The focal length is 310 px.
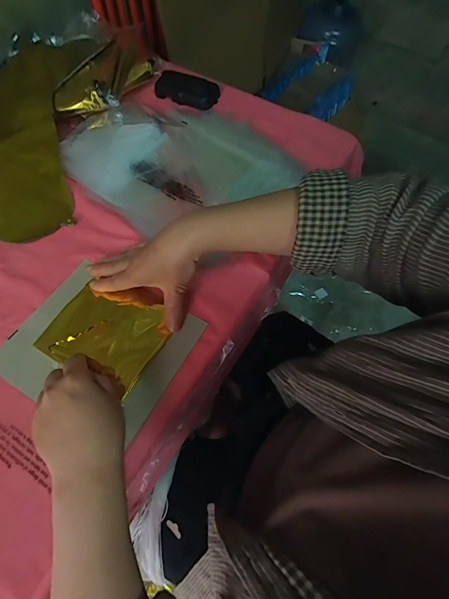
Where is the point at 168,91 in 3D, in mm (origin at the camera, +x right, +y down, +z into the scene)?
(-94, -352, 527)

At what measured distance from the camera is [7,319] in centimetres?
37.5

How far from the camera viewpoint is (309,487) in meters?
0.225

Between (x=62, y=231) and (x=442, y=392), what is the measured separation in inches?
18.00

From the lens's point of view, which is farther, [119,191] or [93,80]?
[93,80]

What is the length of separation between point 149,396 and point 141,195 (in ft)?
0.891

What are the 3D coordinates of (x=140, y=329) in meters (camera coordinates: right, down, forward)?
(-0.097, 0.035, 0.360)

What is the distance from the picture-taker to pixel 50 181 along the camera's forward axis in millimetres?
452

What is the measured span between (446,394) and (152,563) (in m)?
0.442

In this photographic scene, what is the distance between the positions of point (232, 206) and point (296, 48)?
1.275 meters

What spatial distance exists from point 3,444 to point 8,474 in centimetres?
2.8

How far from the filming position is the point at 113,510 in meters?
0.236

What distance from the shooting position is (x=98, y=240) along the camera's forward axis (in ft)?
1.392

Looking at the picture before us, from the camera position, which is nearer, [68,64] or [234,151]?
[234,151]

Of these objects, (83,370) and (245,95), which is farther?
(245,95)

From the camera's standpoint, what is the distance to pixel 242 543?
9.22 inches

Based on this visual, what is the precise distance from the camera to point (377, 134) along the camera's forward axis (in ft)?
4.290

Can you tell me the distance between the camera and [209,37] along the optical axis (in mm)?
1047

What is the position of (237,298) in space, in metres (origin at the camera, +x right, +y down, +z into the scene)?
(0.015, -0.002, 0.371)

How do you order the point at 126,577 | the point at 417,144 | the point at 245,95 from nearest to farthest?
the point at 126,577 < the point at 245,95 < the point at 417,144

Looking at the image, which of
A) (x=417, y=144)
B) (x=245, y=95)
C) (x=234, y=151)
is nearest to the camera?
(x=234, y=151)

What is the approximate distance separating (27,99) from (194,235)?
18.42 inches

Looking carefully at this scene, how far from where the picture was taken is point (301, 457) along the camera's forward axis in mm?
253
